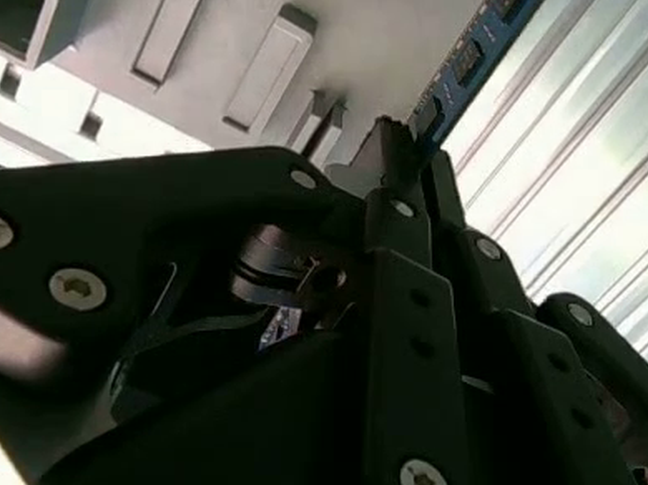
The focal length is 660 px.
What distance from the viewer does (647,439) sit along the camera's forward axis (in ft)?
0.345

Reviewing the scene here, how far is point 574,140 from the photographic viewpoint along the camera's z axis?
0.305 metres

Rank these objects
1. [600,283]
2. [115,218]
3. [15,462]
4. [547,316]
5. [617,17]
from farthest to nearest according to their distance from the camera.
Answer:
[600,283], [617,17], [547,316], [115,218], [15,462]

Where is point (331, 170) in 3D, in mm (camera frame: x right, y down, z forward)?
(2, -15, 137)

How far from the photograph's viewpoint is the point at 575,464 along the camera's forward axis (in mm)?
78

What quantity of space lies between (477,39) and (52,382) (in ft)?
0.381

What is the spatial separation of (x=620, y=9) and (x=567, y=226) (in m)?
0.110

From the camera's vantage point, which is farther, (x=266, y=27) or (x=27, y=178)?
(x=266, y=27)

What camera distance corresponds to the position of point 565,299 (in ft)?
0.417

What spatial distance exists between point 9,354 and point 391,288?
5.0cm

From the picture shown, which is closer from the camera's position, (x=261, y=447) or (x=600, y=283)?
(x=261, y=447)

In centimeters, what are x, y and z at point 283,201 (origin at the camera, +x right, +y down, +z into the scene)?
(-0.7, -0.7, 11.0)

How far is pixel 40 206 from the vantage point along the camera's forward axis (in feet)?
0.280

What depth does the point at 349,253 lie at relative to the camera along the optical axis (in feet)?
0.369

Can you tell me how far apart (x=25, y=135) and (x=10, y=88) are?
24 mm

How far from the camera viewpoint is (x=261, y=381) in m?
0.079

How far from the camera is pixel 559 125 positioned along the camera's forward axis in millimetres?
301

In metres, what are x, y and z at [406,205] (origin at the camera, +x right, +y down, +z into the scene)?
(0.017, -0.008, 0.134)

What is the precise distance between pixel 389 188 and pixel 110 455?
8.7 cm

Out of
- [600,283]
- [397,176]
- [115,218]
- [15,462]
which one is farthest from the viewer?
[600,283]

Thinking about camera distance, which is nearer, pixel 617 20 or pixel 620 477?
pixel 620 477

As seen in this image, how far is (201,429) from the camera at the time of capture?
0.231ft

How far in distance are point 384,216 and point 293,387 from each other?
0.052 m
